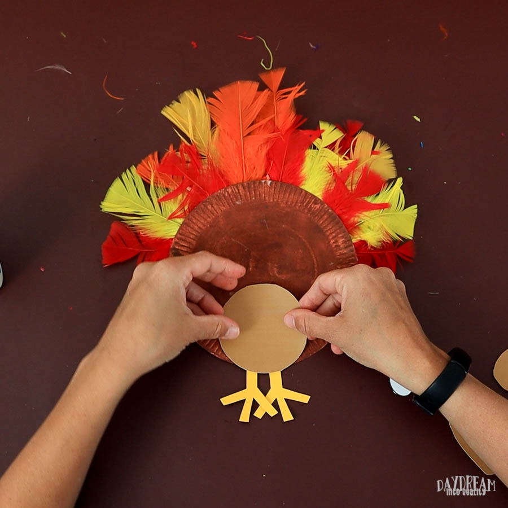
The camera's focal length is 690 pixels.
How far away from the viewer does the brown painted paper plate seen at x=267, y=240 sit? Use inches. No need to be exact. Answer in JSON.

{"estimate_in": 26}

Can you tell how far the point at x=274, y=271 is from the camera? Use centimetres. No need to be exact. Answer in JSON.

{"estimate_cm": 66}

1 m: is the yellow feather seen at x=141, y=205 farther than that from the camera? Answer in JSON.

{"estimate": false}

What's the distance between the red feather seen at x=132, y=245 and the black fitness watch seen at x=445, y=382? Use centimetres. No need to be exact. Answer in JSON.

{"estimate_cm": 31}

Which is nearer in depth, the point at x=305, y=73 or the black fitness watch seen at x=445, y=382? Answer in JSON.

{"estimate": "black fitness watch seen at x=445, y=382"}

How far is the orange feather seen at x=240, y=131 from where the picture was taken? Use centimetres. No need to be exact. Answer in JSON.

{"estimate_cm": 67}

